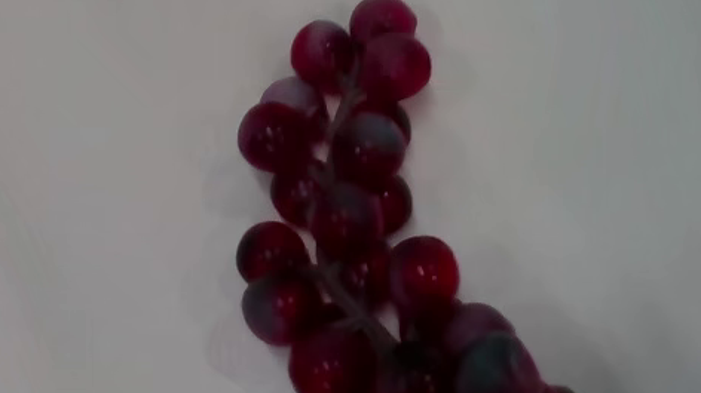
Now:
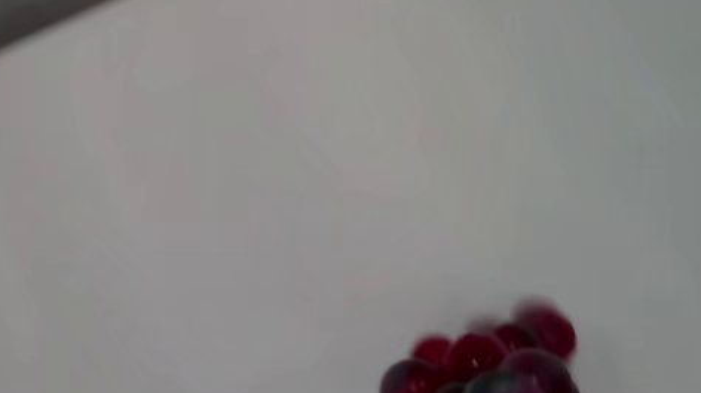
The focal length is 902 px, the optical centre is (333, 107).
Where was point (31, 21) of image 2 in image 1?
out of view
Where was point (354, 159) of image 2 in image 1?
out of view
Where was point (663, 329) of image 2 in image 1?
[564, 12]
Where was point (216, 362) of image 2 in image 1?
[25, 89]
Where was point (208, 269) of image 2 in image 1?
out of view
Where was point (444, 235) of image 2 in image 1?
out of view
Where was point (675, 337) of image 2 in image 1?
[578, 19]
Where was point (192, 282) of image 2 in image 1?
out of view
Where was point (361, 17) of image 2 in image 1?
out of view
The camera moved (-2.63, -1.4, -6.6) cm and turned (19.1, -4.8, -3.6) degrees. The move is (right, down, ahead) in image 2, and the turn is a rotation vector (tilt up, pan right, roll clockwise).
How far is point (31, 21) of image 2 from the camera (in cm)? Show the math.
Same point in image 1: out of view, so can't triangulate
Depth ≈ 46.7 cm
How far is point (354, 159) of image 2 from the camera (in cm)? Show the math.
Same point in image 1: out of view, so can't triangulate
Depth ≈ 35.6 cm
